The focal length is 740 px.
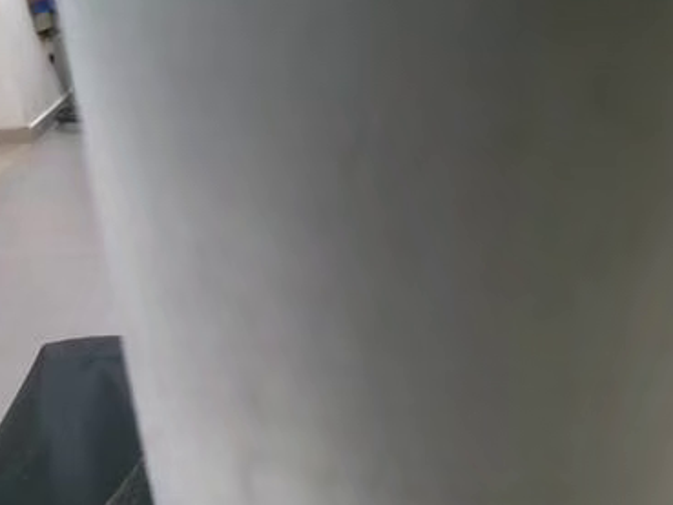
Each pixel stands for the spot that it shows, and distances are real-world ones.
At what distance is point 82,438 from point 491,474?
1.005 feet

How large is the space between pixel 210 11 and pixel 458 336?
2.6cm

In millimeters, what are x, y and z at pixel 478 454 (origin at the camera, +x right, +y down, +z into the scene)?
(10, 15, 52)

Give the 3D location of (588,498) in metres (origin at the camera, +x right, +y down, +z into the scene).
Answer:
(0.018, 0.018, 0.052)

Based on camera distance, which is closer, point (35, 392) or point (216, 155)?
point (216, 155)

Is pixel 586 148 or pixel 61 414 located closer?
pixel 586 148

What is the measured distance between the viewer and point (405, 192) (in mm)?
47

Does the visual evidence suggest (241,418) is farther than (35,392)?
No

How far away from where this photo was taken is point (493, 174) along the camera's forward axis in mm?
46

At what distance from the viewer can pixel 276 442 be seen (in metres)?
0.055

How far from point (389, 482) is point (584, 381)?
0.052 feet

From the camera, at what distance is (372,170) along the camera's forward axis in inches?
1.86

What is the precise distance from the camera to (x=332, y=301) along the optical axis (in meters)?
0.050

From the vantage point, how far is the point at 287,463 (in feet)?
0.182

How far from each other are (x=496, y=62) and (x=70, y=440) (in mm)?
322

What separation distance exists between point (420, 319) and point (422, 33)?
0.060 ft

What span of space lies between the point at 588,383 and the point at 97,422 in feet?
1.047

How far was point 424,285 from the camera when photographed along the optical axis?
49 millimetres

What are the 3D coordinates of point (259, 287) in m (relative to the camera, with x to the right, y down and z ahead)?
(-0.005, 0.003, 0.051)

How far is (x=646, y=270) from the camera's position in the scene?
0.152ft

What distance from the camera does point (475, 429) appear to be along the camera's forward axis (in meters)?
0.051
